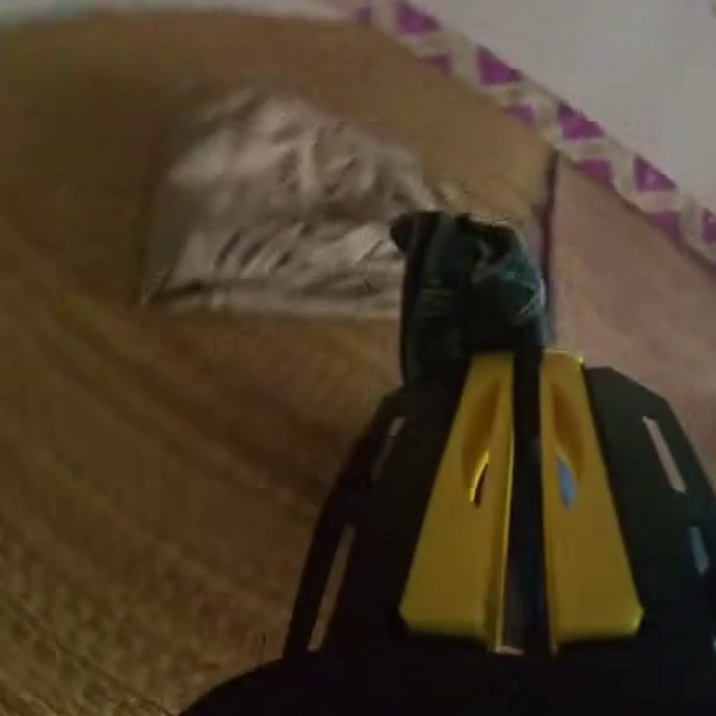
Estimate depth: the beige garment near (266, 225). It's roughly 41.1 cm from the lens.
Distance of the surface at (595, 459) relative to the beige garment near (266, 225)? Estimated: 38.0 cm.
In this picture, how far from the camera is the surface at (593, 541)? Roughly 6.5 cm.
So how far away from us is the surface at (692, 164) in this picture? Looks like 139.3 cm.
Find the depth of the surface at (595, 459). 7.8 cm from the camera.
